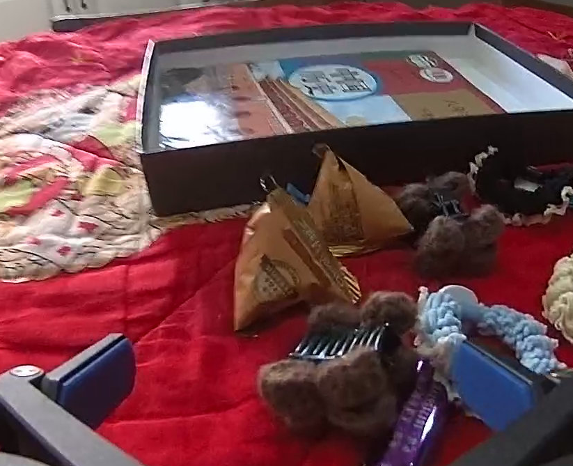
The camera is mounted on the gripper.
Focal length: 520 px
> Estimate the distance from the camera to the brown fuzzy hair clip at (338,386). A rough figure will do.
16 cm.
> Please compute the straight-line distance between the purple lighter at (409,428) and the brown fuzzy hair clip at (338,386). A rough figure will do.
3 cm.
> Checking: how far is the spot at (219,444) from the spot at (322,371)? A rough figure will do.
5 cm.
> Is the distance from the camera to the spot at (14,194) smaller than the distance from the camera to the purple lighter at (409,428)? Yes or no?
No.
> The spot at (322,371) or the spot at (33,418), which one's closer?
The spot at (33,418).
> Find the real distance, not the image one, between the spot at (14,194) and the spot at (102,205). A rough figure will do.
7 cm.
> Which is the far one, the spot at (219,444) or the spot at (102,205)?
The spot at (102,205).
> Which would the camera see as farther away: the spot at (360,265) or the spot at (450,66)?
The spot at (450,66).
